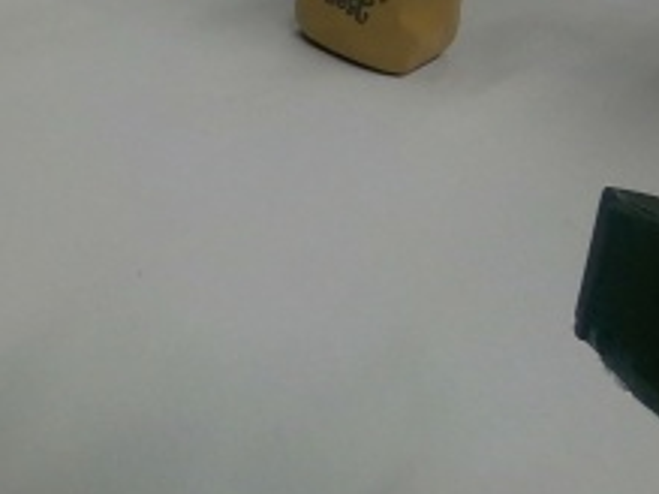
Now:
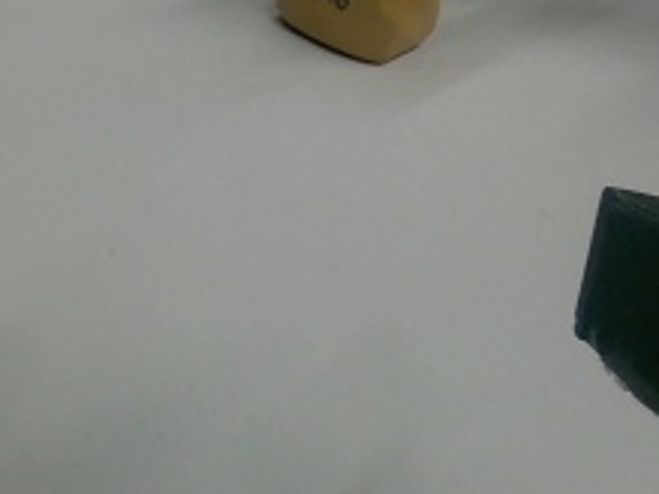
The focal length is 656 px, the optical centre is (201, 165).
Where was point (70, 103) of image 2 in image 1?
[98, 124]
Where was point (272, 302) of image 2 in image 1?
[299, 315]
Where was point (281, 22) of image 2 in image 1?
[302, 37]
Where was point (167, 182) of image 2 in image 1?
[193, 199]
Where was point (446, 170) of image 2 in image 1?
[469, 179]
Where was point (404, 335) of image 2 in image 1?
[430, 346]
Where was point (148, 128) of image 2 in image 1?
[174, 146]
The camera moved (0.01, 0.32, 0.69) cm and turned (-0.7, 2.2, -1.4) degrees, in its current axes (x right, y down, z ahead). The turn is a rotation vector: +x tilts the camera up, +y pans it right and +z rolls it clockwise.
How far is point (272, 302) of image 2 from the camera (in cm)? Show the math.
Match in image 1: (299, 315)
Lens distortion: small
With the camera's turn undone = (299, 315) rotated by (0.7, -2.2, 1.4) degrees = (270, 308)
Shift in y = 308 - 302 = 6 px, too small to triangulate
Depth by eye ≈ 19.9 cm
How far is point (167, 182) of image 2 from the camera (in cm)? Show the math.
Match in image 1: (193, 199)
Lens distortion: small
With the camera's turn undone = (193, 199) rotated by (0.7, -2.2, 1.4) degrees = (167, 190)
Shift in y = 190 - 182 = 8 px, too small to triangulate
Depth by eye ≈ 24.0 cm
